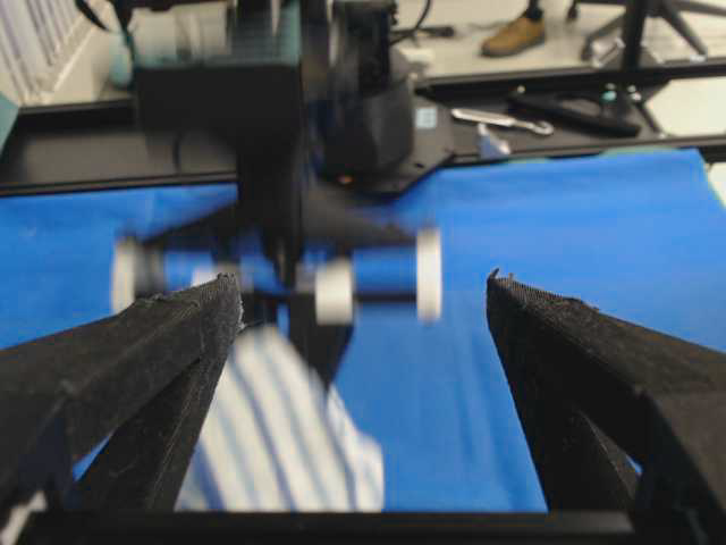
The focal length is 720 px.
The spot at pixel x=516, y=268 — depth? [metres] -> Around 0.570 metres.
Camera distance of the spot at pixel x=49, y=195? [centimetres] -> Looks like 71.0 centimetres.
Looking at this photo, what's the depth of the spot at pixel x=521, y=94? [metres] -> Looks like 0.812 metres.
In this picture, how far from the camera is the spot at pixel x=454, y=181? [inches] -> Estimated at 26.6 inches.
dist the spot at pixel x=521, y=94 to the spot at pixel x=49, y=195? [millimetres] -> Best guess: 514 millimetres.
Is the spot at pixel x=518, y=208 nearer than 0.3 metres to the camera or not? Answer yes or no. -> no
